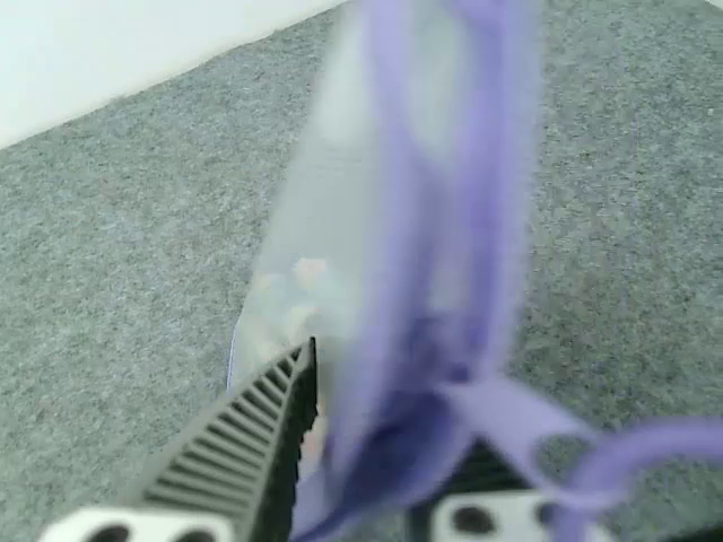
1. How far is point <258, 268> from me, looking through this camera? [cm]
31.2 centimetres.
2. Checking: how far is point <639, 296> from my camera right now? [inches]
12.2 inches.
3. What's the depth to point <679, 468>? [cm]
25.6 centimetres.
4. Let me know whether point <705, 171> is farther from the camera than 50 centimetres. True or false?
False.
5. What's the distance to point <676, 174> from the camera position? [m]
0.367 metres.
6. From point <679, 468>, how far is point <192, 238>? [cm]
29.9 centimetres.
